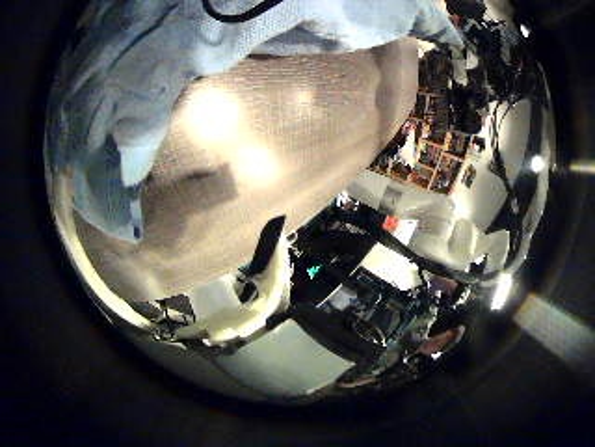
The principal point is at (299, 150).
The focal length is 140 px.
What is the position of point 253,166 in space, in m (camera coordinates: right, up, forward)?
(-0.033, -0.011, 0.099)

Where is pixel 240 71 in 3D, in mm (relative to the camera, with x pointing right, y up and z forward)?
(-35, 47, 73)

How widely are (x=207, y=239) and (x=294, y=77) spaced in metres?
0.143

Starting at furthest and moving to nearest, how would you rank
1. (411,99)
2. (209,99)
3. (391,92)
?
(411,99), (391,92), (209,99)

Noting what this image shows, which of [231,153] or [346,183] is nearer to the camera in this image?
[231,153]

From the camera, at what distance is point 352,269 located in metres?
0.266

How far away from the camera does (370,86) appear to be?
7.18 inches

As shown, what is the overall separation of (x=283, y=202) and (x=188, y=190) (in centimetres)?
8.4

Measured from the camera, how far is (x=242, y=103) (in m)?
0.080

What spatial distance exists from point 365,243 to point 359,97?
380 millimetres

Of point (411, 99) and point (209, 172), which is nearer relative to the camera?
point (209, 172)

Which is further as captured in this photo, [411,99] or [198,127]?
[411,99]

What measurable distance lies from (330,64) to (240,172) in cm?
12.1

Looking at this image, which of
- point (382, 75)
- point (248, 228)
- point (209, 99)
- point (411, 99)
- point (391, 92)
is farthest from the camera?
point (411, 99)

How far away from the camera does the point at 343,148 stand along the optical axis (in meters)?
0.174

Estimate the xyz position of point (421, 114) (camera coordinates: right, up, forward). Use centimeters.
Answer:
(185.2, 55.2, 167.3)

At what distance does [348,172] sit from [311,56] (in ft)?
0.541

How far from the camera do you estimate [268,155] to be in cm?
10.4

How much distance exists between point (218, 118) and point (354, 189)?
0.378 m

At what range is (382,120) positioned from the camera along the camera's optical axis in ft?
0.813

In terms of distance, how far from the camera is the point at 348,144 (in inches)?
7.12

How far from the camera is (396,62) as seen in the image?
0.805 ft

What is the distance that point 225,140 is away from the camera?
0.080m
